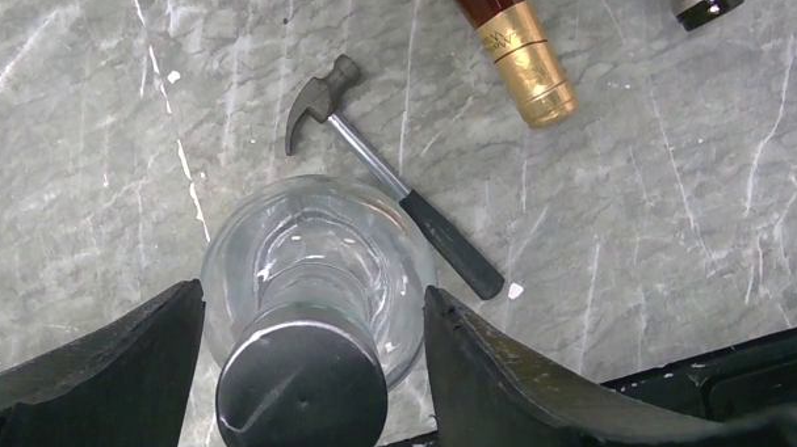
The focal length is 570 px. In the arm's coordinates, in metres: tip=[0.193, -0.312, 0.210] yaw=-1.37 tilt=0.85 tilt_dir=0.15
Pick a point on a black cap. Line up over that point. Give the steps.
Black cap: at (301, 383)
Where the gripper would land: (312, 296)
Gap right in the picture ≈ -0.003 m
Gap up in the picture ≈ -0.010 m
Picture right, in the arm's axes = (cos(yaw), sin(yaw)) = (cos(-1.37), sin(-1.37)) = (0.199, -0.980)
Picture up, in the arm's axes = (-sin(yaw), cos(yaw)) = (0.980, 0.199)
Move = gap right × picture right + gap up × picture up = -0.003 × (0.199, -0.980) + (-0.010) × (0.980, 0.199) = (-0.010, 0.001) m
New position = tip + move = (0.193, -0.312) + (-0.010, 0.001) = (0.183, -0.311) m
Length of the move = √((-0.010)² + 0.001²) = 0.010 m
Lined up to begin with (within 0.02 m)? 0.010 < 0.02, so yes
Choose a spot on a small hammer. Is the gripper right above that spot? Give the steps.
Small hammer: at (319, 96)
Where the gripper would land: (312, 296)
Gap right in the picture ≈ 0.006 m
Gap up in the picture ≈ 0.088 m
Picture right, in the arm's axes = (cos(yaw), sin(yaw)) = (cos(-1.37), sin(-1.37)) = (0.199, -0.980)
Picture up, in the arm's axes = (-sin(yaw), cos(yaw)) = (0.980, 0.199)
Move = gap right × picture right + gap up × picture up = 0.006 × (0.199, -0.980) + 0.088 × (0.980, 0.199) = (0.087, 0.012) m
New position = tip + move = (0.193, -0.312) + (0.087, 0.012) = (0.280, -0.300) m
Length of the move = √(0.087² + 0.012²) = 0.088 m
Lined up (within 0.02 m)? 0.088 ≥ 0.02, so no
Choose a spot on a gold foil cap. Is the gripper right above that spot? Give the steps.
Gold foil cap: at (512, 36)
Where the gripper would land: (312, 296)
Gap right in the picture ≈ 0.101 m
Gap up in the picture ≈ 0.112 m
Picture right, in the arm's axes = (cos(yaw), sin(yaw)) = (cos(-1.37), sin(-1.37)) = (0.199, -0.980)
Picture up, in the arm's axes = (-sin(yaw), cos(yaw)) = (0.980, 0.199)
Move = gap right × picture right + gap up × picture up = 0.101 × (0.199, -0.980) + 0.112 × (0.980, 0.199) = (0.130, -0.077) m
New position = tip + move = (0.193, -0.312) + (0.130, -0.077) = (0.323, -0.389) m
Length of the move = √(0.130² + (-0.077)²) = 0.151 m
Lined up (within 0.02 m)? 0.151 ≥ 0.02, so no
